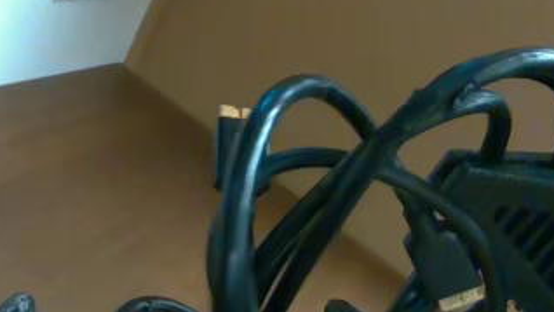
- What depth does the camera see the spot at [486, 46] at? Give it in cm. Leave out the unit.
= 77.2
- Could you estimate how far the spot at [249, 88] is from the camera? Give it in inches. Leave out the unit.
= 35.6
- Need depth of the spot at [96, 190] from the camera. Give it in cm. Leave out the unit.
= 64.9
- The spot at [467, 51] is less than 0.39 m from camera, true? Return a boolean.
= false
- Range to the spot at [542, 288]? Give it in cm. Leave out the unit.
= 17.8
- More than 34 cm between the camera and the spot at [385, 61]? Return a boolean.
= true
